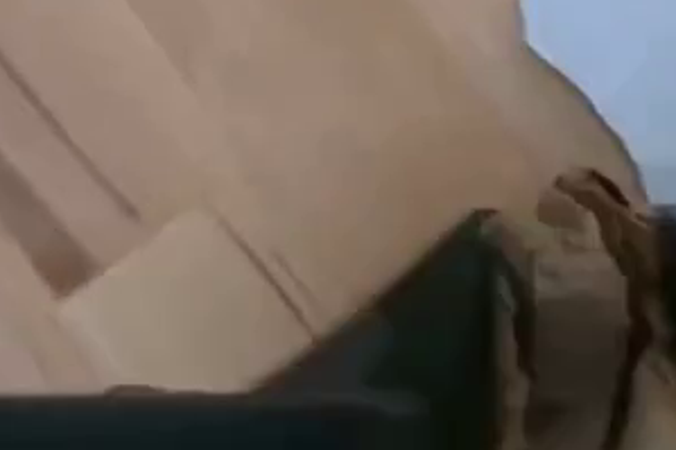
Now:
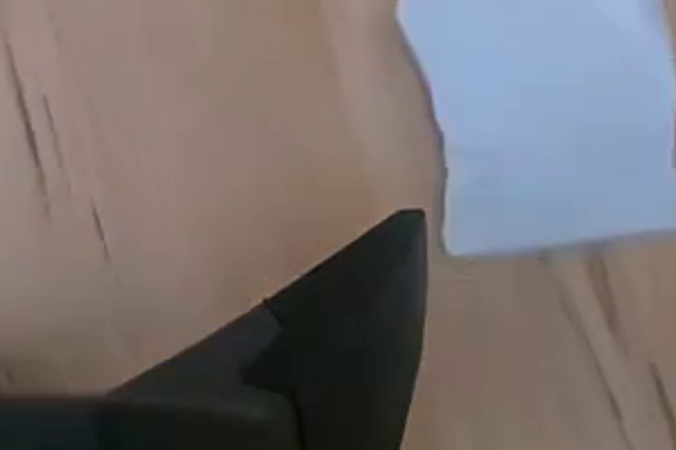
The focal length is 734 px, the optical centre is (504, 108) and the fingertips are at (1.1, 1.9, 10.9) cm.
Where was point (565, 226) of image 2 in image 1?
out of view
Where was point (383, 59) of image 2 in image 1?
[528, 80]
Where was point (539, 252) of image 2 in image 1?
out of view
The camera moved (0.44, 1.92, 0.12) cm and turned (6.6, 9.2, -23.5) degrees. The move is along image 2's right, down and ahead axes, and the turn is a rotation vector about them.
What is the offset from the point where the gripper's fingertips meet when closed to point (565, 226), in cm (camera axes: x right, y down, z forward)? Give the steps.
In image 1: out of view, so can't triangulate
Depth by eye ≈ 14.3 cm
Right of the camera = (x - centre x) × depth / focal length = (565 - 504) × 14.3 / 734 = 1.2 cm
Down from the camera = (y - centre y) × depth / focal length = (226 - 108) × 14.3 / 734 = 2.3 cm
Offset = (right, down, depth) - fingertips = (1.2, 2.3, 14.3) - (1.1, 1.9, 10.9) = (0.1, 0.4, 3.4) cm
Between the fingers? no
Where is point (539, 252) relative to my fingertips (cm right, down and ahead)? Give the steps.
In image 1: out of view, so can't triangulate
Depth by eye ≈ 14.1 cm
Right of the camera = (x - centre x) × depth / focal length = (539 - 504) × 14.1 / 734 = 0.7 cm
Down from the camera = (y - centre y) × depth / focal length = (252 - 108) × 14.1 / 734 = 2.8 cm
Offset = (right, down, depth) - fingertips = (0.7, 2.8, 14.1) - (1.1, 1.9, 10.9) = (-0.4, 0.9, 3.2) cm
Between the fingers? no
